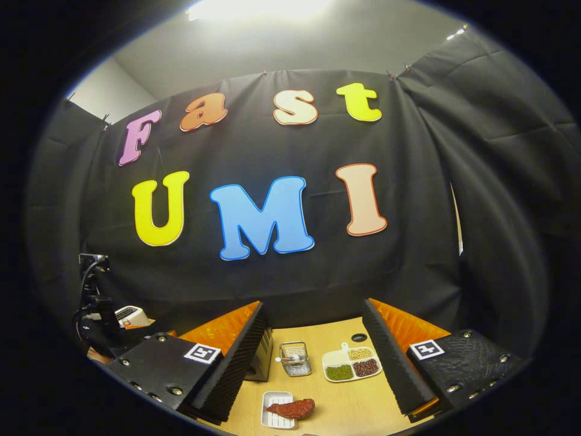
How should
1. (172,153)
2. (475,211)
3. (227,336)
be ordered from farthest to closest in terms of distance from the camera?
(172,153) → (475,211) → (227,336)

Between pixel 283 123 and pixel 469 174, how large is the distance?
78.5cm

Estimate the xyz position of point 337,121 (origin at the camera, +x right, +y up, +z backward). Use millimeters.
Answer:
(190, 471, -716)

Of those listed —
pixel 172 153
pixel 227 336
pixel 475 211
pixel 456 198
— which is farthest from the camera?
pixel 172 153

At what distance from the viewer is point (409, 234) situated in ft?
2.191

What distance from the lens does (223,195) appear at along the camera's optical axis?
69.3 centimetres

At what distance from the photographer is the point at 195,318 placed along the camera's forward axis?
0.663 meters

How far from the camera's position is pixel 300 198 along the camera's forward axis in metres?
0.700

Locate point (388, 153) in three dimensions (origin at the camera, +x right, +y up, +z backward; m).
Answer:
(0.407, 0.315, -0.703)

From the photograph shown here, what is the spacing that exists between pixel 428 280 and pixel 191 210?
1.006 meters

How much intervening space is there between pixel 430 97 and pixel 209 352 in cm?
113.2

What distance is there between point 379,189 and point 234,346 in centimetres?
75.4

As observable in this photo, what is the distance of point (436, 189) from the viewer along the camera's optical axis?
63.1cm

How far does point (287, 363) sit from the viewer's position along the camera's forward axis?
0.395 m

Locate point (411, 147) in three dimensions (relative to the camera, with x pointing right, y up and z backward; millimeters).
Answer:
(524, 360, -677)

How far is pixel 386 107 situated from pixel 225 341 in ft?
3.515

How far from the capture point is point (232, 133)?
27.63 inches

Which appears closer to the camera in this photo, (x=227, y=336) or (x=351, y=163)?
(x=227, y=336)

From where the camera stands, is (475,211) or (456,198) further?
(456,198)

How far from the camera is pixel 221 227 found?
27.14 inches

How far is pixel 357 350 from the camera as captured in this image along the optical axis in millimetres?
421

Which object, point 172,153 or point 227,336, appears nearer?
point 227,336

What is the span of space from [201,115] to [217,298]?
88.5 centimetres
